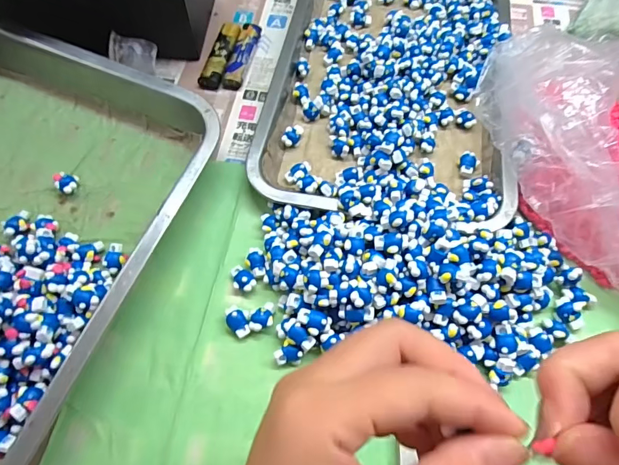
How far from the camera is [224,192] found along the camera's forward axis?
336 mm

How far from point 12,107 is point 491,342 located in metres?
0.421

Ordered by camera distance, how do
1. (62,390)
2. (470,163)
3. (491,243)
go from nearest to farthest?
(62,390) → (491,243) → (470,163)

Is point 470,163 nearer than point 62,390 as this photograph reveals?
No

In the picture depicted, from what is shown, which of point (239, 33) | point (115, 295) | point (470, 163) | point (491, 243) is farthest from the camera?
point (239, 33)

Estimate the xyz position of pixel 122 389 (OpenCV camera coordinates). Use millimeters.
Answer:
(-122, 103, 271)

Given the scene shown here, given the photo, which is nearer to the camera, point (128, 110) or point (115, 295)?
point (115, 295)

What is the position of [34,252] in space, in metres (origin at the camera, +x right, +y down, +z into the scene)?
(-0.183, 0.013, 0.275)

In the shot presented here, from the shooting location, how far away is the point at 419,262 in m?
0.267

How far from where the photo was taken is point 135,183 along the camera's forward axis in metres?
0.339

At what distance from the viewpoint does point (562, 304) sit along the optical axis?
291 mm

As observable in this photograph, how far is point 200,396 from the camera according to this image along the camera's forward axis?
0.269 meters

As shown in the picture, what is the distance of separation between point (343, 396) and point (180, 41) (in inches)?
14.51

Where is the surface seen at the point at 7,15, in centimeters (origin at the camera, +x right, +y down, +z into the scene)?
(-27.5, -19.7, 37.6)

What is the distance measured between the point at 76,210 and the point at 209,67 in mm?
176

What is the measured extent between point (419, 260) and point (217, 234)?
0.501 feet

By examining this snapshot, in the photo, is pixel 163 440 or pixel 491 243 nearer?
pixel 163 440

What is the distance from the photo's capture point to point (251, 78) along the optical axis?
1.298 ft

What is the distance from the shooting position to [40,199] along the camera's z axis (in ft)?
1.057

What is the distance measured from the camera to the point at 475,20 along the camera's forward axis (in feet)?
1.328

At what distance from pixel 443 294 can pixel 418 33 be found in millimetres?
274

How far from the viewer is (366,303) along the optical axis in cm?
25.8

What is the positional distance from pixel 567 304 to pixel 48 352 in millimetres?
340
